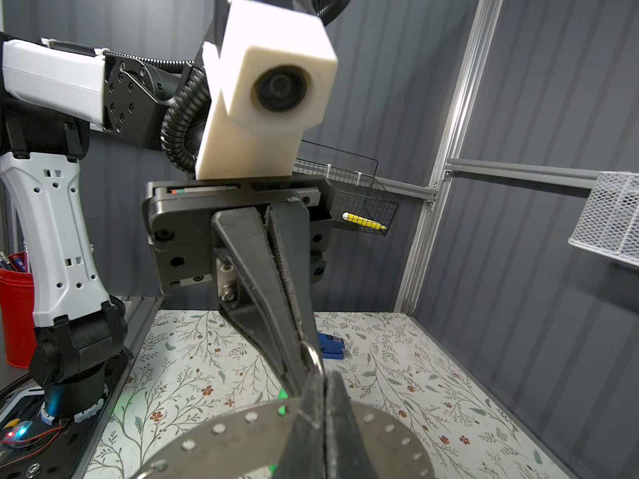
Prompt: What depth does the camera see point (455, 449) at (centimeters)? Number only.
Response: 45.3

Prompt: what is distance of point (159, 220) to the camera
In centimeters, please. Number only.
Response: 11.7

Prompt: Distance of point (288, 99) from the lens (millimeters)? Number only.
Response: 102

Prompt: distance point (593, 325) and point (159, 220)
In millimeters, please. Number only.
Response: 667

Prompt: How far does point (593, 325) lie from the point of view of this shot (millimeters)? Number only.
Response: 464

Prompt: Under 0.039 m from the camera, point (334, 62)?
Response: no

